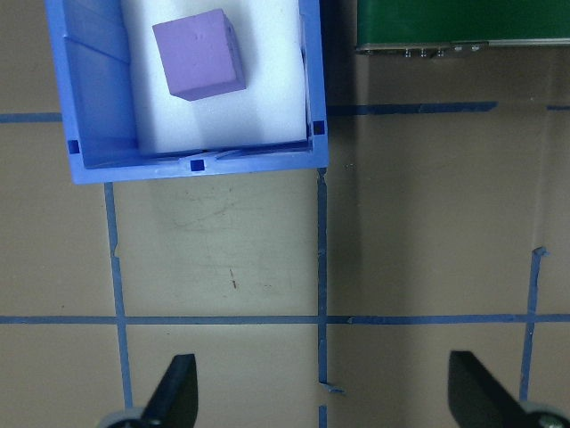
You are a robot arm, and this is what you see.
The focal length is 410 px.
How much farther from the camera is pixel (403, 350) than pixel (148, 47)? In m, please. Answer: In this image, pixel (403, 350) is behind pixel (148, 47) by roughly 0.086 m.
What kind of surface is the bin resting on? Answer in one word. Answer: Tabletop
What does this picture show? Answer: It shows a robot gripper's view of a taped surface with a blue bin containing a purple block and part of a green object nearby.
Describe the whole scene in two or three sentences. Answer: A blue bin with a white bottom holds a single purple block at the upper left. Part of a green object with a metallic edge shows at the upper right, and the surface below is marked with a grid of blue tape. Two dark gripper fingers reach in from the bottom edge.
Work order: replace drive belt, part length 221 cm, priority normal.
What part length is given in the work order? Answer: The work order gives a part length of 221 cm.
